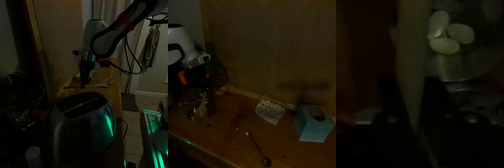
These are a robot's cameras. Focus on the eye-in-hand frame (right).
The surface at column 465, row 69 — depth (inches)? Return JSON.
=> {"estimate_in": 9.5}
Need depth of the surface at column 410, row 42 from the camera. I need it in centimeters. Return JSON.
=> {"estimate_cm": 14.4}
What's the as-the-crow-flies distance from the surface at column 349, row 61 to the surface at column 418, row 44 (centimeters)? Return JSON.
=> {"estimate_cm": 12.6}
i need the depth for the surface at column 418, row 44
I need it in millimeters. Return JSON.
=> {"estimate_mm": 145}
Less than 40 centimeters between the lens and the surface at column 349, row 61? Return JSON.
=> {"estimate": true}
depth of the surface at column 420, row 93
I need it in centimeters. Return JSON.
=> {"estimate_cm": 15.9}
